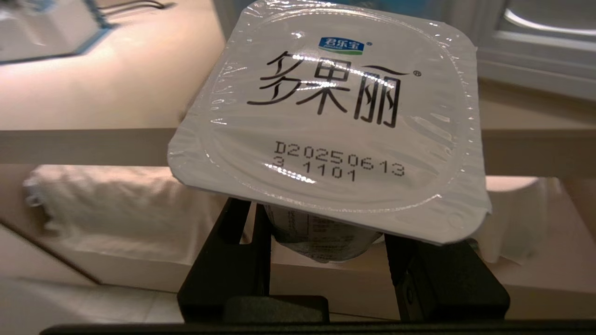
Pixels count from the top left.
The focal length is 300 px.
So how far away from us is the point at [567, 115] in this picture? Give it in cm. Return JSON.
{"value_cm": 37.9}

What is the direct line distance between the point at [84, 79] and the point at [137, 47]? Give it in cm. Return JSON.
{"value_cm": 15.1}

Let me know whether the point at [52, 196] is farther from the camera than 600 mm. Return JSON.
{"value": true}

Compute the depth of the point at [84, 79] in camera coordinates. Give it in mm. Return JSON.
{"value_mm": 656}

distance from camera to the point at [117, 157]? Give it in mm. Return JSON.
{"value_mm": 564}

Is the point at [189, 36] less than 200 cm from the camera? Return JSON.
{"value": true}

